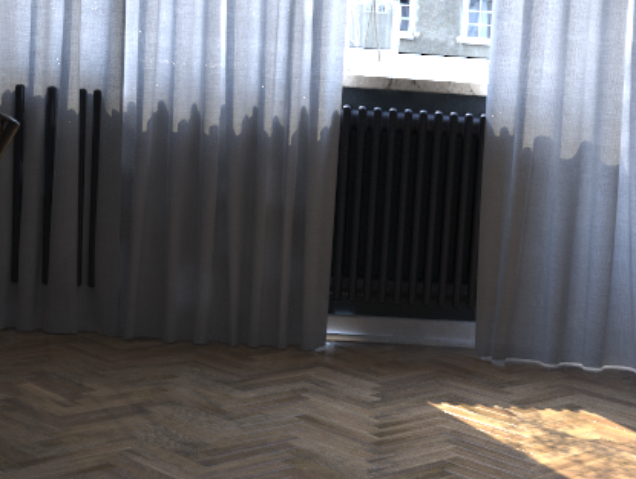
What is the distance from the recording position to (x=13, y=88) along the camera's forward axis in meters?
4.15

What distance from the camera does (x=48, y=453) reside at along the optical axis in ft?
9.94

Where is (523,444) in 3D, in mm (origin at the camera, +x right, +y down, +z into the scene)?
(495, 494, 3244)

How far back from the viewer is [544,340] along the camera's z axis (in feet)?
13.4

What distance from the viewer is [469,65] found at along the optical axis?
439 centimetres

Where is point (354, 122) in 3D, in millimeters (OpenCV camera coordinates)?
(113, -356, 4135)

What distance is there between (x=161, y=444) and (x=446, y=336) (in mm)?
1414

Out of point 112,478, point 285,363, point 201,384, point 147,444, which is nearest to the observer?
point 112,478

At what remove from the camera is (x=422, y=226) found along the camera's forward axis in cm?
428

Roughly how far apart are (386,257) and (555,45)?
32.1 inches

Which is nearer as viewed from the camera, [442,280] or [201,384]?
[201,384]

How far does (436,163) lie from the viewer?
4.10 metres

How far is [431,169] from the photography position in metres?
4.11

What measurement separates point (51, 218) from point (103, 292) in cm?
27

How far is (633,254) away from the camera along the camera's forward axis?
402 cm

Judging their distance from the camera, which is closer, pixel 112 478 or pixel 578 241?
pixel 112 478

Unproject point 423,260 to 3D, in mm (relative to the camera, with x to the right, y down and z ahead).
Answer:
(336, 66, 4295)

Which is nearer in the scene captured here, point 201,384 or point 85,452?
point 85,452

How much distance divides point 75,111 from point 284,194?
2.16 ft

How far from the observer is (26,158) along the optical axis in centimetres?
415

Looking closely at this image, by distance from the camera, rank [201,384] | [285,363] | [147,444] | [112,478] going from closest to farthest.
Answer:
[112,478], [147,444], [201,384], [285,363]

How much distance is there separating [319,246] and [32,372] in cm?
91

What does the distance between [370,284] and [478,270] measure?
336mm
